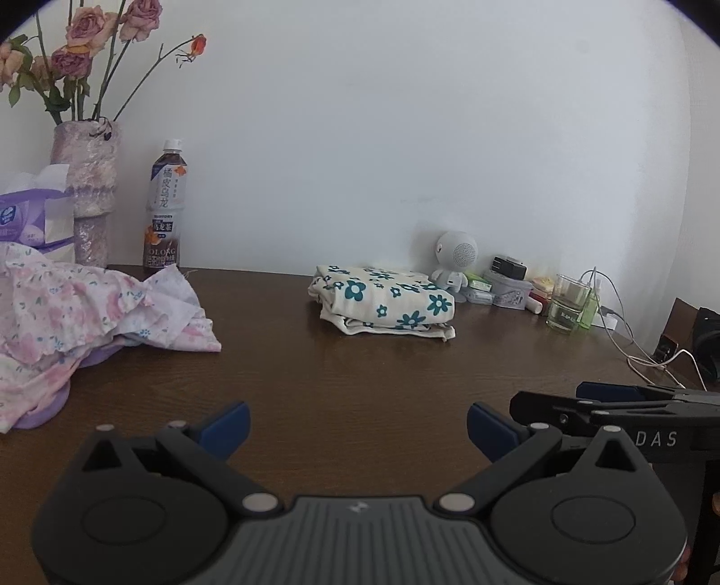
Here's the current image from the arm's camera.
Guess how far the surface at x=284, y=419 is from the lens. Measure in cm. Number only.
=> 23.5
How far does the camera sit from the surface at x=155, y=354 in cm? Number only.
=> 26.8
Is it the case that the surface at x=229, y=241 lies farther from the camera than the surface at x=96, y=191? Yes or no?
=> yes
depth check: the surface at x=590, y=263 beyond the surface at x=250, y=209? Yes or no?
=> yes
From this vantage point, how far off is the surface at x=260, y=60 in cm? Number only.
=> 42.0
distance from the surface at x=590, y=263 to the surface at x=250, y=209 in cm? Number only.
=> 95.0
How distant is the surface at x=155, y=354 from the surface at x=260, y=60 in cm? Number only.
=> 50.4
